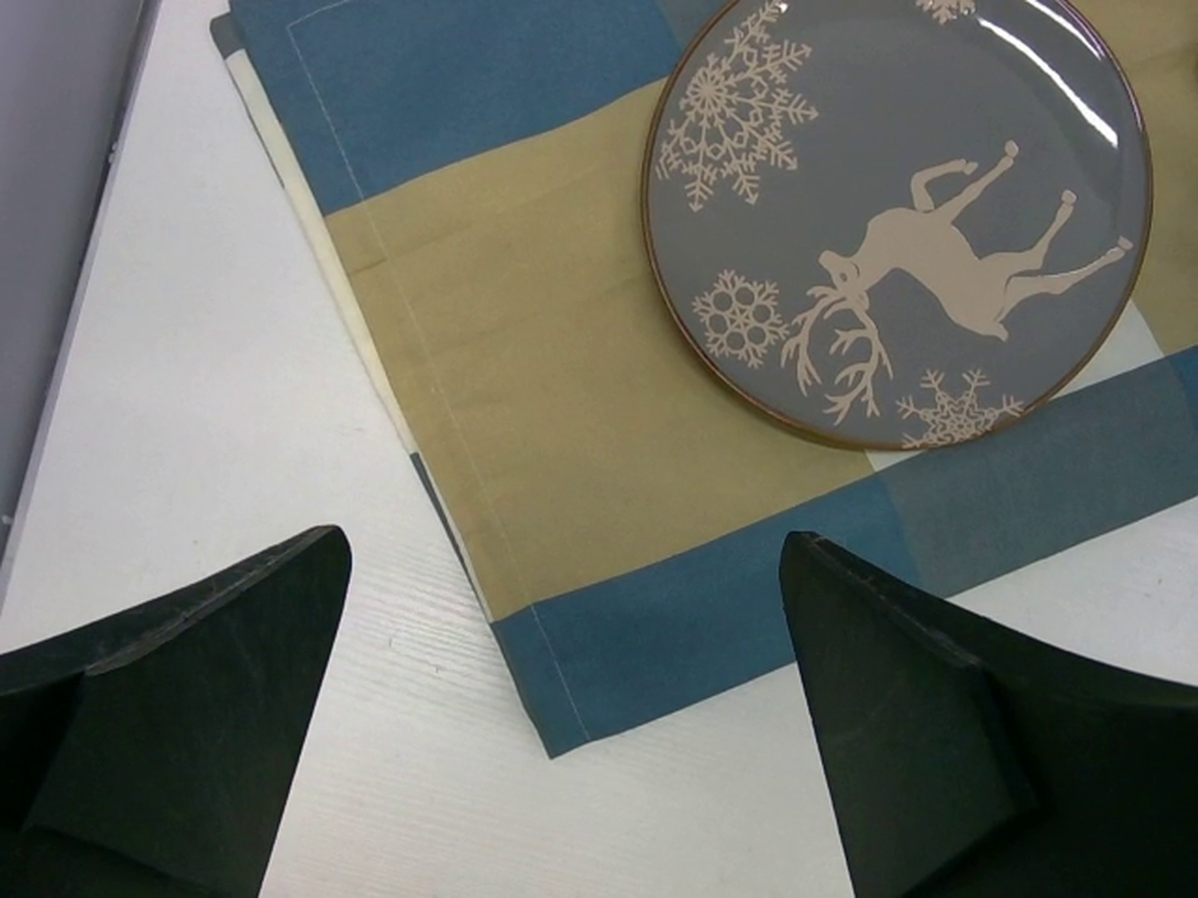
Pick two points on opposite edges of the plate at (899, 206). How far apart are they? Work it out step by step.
Real span ~ 21.8 cm
Edges: (642, 224), (1150, 224)
Span in the image = 1150 - 642 = 508 px
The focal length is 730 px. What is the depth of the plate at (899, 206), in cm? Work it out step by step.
Depth = focal length * real span / span in the image = 730 * 21.8 / 508 = 31.3 cm
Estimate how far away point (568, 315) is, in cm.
32.1
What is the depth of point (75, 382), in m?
0.33
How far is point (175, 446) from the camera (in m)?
0.33
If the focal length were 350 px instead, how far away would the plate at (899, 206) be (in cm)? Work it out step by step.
Depth = focal length * real span / span in the image = 350 * 21.8 / 508 = 15.0 cm
